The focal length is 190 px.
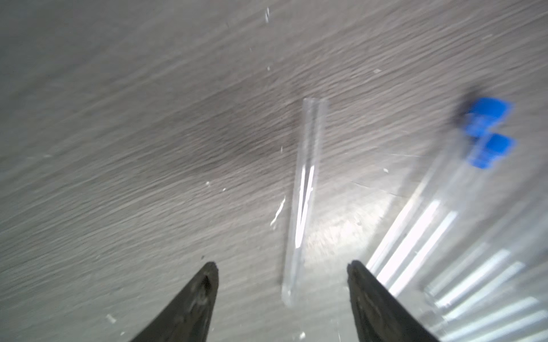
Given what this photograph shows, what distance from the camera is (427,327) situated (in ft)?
0.544

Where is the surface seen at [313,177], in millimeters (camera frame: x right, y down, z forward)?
(28, 7, 141)

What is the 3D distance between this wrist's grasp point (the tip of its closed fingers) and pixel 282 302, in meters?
0.091

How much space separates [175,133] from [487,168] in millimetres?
217

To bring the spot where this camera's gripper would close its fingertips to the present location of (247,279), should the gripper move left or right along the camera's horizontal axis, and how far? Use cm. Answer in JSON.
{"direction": "left", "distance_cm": 2.4}

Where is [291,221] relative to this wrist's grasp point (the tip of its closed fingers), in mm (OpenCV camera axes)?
(12, -11, 54)

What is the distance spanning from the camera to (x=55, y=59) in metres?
0.127

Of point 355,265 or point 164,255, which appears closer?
point 355,265

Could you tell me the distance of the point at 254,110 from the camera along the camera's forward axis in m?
0.133

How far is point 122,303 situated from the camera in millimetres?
167

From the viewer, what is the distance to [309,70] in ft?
0.415

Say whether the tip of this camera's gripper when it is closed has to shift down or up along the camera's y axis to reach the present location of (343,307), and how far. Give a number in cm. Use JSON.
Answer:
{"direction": "down", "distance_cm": 6.2}

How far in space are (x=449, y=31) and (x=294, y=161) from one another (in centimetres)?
12.2

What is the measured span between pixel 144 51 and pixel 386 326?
0.182 meters

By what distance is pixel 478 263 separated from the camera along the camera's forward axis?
15.1 centimetres

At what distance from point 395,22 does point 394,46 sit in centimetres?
1.3

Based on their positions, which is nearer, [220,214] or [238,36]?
[238,36]

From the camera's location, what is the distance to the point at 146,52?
0.125 meters

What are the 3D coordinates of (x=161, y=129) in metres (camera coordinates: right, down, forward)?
(-0.082, -0.025, 0.137)

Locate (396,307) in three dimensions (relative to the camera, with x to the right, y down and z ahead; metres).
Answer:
(0.041, 0.045, 0.065)

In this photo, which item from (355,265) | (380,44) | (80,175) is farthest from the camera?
(80,175)

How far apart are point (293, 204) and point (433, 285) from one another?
0.134 m

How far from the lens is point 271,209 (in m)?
0.147

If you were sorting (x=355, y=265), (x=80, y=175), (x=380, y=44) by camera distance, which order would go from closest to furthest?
1. (x=355, y=265)
2. (x=380, y=44)
3. (x=80, y=175)

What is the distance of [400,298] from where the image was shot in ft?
0.526

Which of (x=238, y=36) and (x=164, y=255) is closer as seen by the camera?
(x=238, y=36)

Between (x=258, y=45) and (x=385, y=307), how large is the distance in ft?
0.464
